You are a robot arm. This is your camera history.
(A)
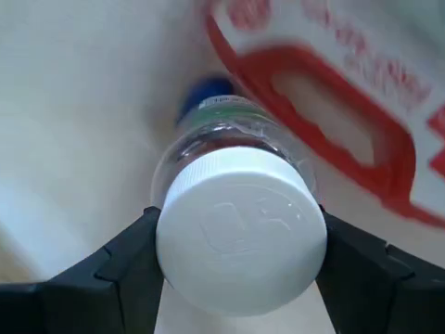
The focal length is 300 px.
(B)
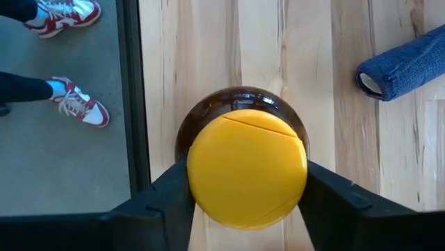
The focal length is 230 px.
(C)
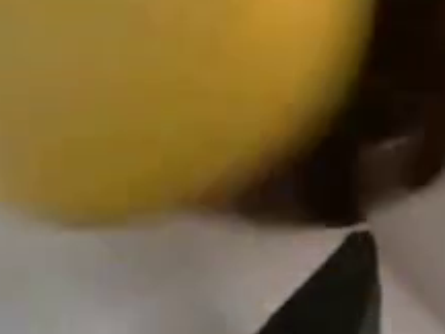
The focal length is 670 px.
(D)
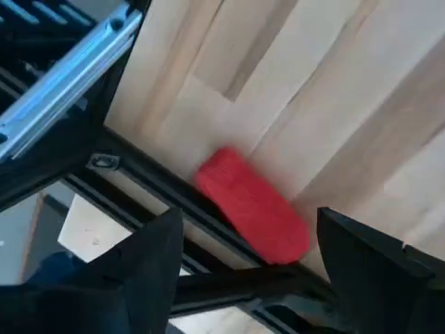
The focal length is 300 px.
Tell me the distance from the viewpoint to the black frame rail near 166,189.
About 27.1 centimeters.
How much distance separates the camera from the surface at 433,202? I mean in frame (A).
About 19.9 centimeters.
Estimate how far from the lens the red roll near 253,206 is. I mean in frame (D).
About 23.5 centimeters.
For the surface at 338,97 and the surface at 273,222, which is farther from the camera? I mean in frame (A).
The surface at 338,97.
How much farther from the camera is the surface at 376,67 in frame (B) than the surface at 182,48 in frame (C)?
12.3 centimeters.
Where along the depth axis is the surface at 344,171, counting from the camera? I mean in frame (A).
About 22.9 centimeters.
